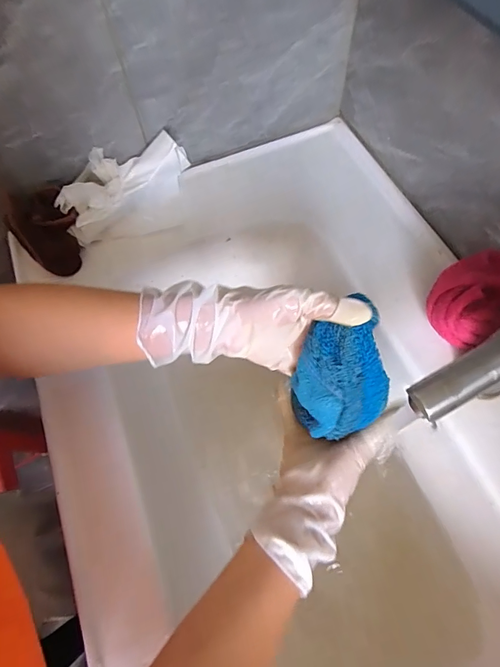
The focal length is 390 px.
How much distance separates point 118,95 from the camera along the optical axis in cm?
42.2

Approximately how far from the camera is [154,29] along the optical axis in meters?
0.382

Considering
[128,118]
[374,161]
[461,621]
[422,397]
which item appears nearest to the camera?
[422,397]

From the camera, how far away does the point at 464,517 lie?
0.390 metres

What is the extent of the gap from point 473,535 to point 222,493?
0.888 feet

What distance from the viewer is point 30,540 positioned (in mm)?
397

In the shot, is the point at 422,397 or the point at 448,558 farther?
the point at 448,558

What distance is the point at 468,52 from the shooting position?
13.48 inches

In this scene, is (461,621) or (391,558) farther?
(391,558)

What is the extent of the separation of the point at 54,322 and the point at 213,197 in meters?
0.298

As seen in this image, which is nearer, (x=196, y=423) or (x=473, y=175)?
(x=473, y=175)

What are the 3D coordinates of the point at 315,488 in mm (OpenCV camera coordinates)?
(54, 129, 321)

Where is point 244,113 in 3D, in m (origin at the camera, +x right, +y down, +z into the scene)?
(-0.007, -0.282, 0.495)

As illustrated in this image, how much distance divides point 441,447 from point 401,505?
0.083 meters

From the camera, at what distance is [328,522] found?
313mm

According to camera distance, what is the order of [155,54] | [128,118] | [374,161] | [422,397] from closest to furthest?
[422,397] < [155,54] < [128,118] < [374,161]

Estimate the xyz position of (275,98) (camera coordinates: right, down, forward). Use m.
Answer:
(0.032, -0.301, 0.495)

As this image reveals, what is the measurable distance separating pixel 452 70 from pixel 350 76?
173 mm

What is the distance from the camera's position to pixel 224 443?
49.0 cm

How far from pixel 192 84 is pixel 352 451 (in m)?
0.427

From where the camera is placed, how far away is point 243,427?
49.6cm

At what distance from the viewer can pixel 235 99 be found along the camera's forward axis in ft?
1.558

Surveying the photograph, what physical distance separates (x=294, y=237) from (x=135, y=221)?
0.661 feet
